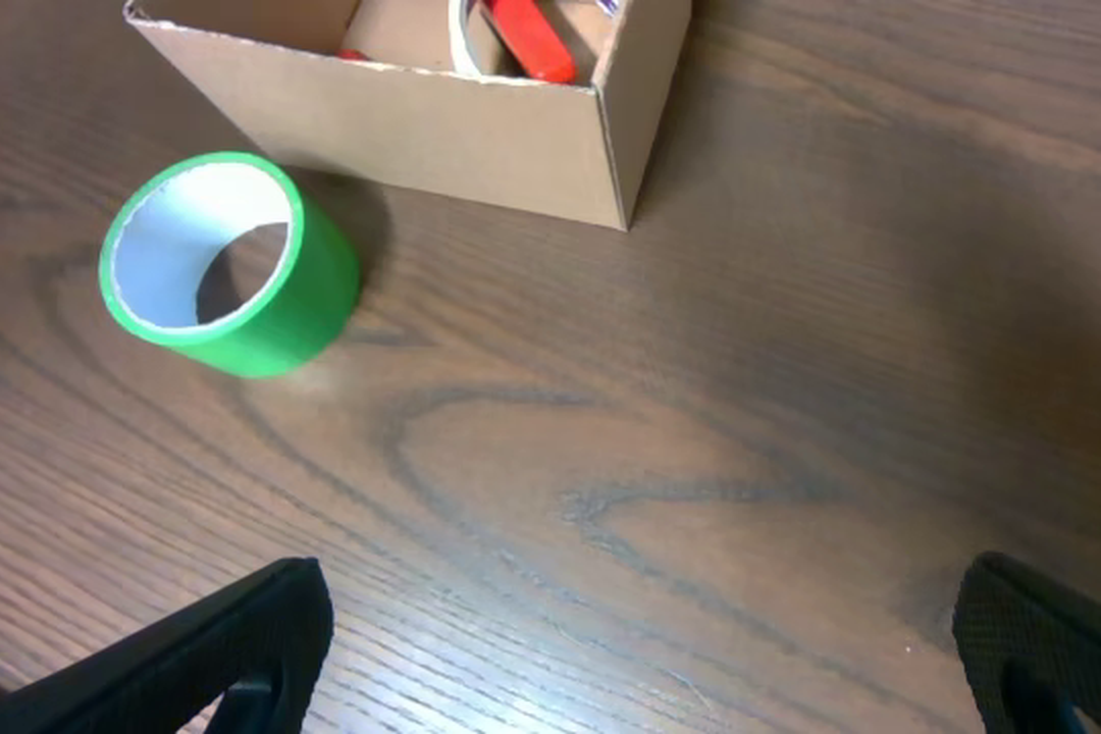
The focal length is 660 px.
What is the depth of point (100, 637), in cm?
27.6
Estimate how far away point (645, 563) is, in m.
0.268
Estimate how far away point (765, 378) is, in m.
0.287
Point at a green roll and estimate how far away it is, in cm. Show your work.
Location: (225, 194)
Endpoints: (141, 188), (311, 358)
Size in the image = sqrt((311 - 141)^2 + (358 - 188)^2) = 240 px
Physical size: about 10.0 cm
Distance = focal length * physical size / size in the image = 660 * 10.0 / 240 = 27.5 cm
